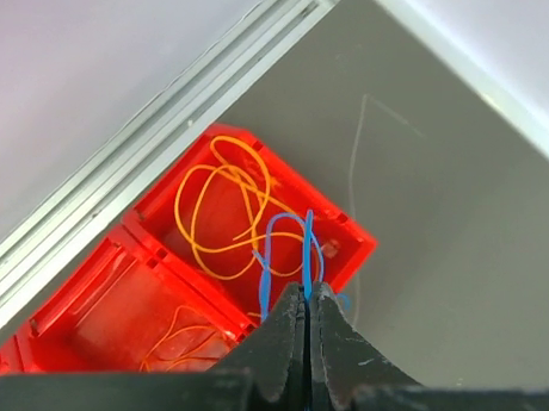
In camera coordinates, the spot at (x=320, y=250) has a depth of 16 in.
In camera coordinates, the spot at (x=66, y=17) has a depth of 13 in.
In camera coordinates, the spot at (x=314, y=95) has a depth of 19 in.
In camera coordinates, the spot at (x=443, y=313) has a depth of 17 in.
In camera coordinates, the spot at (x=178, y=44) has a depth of 18 in.
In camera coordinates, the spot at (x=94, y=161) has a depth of 19 in.
